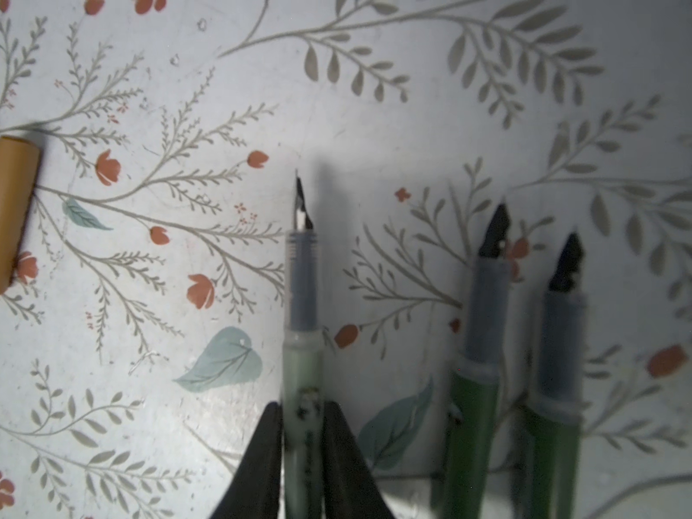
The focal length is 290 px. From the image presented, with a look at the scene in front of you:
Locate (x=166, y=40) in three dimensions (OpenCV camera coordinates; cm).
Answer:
(-6.3, -7.1, 9.3)

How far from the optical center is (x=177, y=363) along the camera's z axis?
0.100m

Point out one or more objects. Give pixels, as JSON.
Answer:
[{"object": "pale green pen", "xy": [302, 315]}]

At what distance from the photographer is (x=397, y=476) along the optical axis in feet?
0.322

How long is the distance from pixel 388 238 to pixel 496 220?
0.095ft

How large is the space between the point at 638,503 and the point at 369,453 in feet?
0.263

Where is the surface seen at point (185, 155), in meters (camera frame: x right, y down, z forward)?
(-0.056, -0.034, 0.095)

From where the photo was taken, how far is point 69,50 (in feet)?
0.310

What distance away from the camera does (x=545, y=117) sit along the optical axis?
0.293 ft

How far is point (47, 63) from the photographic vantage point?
9.5cm

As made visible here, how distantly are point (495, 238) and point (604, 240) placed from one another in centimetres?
3.2

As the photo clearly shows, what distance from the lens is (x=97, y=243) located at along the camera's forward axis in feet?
0.323

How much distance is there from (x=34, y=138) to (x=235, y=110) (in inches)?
3.35

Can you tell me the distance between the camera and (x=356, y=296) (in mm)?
95

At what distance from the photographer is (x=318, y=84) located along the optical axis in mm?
91

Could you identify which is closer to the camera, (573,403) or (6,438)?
(573,403)
